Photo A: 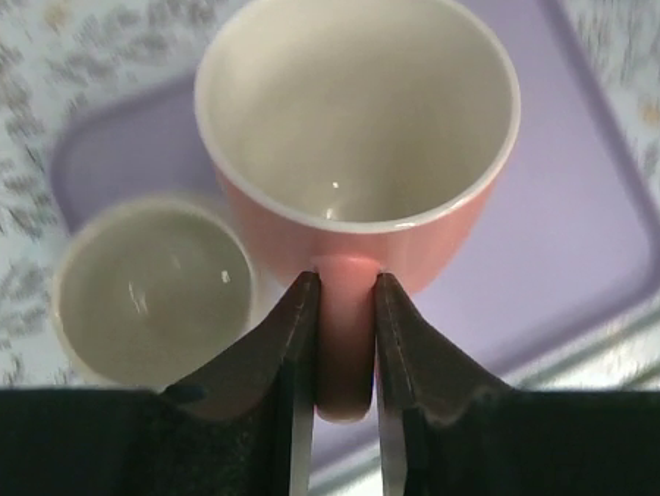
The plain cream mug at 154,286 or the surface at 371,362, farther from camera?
The plain cream mug at 154,286

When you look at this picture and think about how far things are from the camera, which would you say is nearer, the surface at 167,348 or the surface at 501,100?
The surface at 501,100

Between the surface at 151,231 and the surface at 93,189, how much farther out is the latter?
6 centimeters

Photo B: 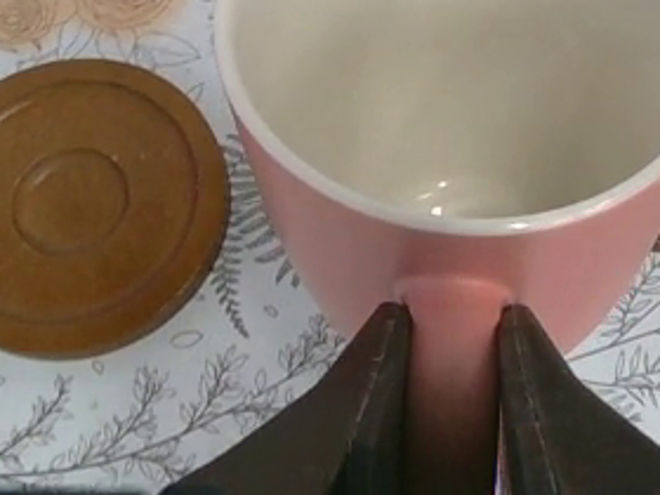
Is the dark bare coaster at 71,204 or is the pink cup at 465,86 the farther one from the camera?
The dark bare coaster

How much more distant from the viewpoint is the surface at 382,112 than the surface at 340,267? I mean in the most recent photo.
5 centimeters

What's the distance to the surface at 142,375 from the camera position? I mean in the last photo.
32 centimeters

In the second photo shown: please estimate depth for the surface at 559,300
14 centimeters

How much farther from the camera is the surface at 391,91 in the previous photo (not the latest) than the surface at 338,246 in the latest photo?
4 centimeters

